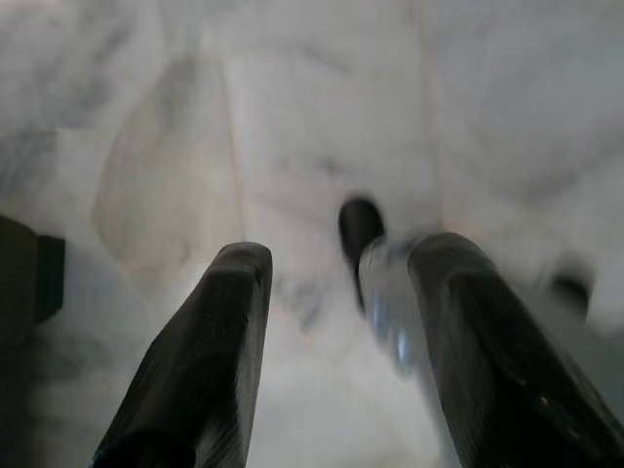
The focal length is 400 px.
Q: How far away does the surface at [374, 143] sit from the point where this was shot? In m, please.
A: about 0.620 meters
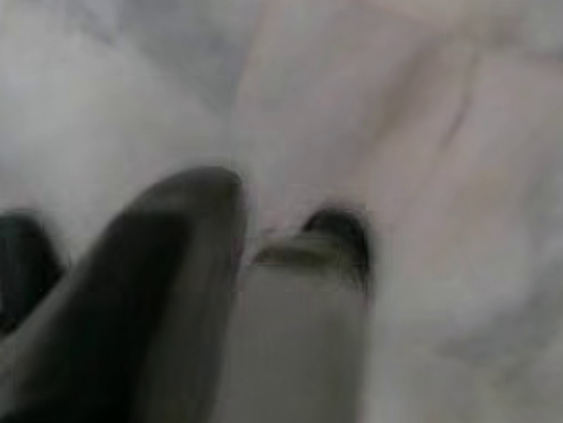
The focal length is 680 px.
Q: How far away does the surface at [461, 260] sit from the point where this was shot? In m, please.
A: about 0.633 meters
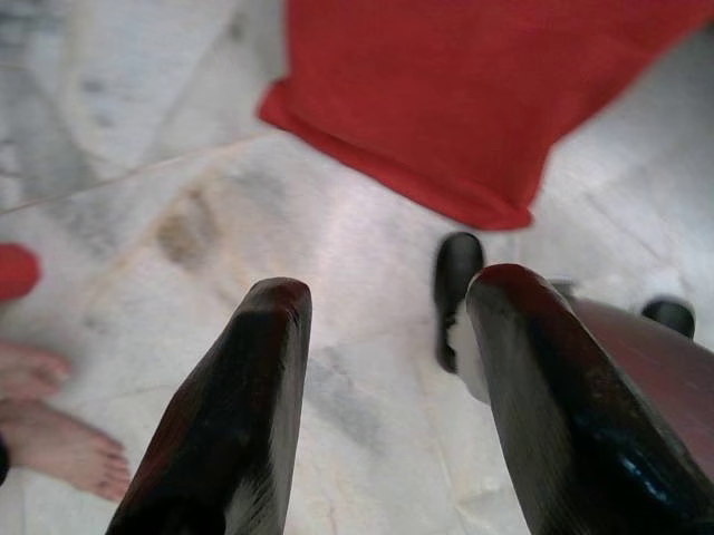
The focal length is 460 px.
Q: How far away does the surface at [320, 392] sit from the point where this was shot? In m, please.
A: about 0.651 meters
